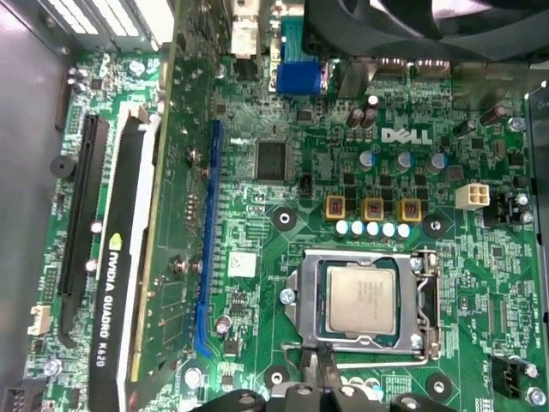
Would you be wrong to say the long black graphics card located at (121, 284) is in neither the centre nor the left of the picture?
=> yes
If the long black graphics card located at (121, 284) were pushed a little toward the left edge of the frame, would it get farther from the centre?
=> yes
